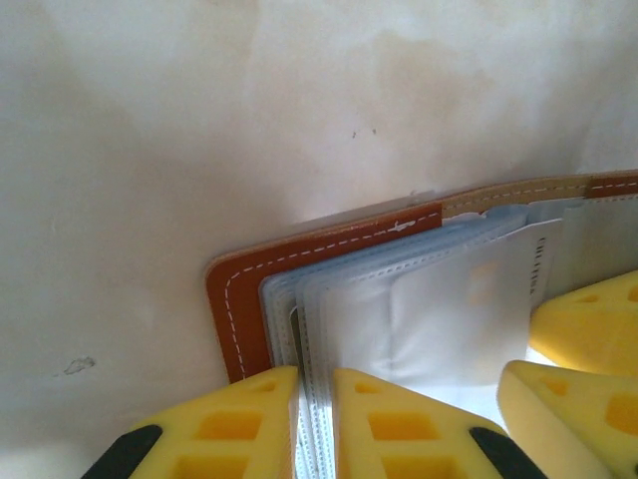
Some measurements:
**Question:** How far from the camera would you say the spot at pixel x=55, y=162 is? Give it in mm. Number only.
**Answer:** 63

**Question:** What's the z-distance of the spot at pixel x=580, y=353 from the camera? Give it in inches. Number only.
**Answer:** 4

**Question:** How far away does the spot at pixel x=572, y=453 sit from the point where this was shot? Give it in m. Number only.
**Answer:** 0.07

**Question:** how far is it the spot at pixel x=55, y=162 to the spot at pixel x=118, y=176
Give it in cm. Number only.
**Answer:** 1

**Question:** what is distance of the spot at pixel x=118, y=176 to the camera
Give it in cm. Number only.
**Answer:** 7

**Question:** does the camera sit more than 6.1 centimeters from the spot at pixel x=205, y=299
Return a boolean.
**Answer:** True

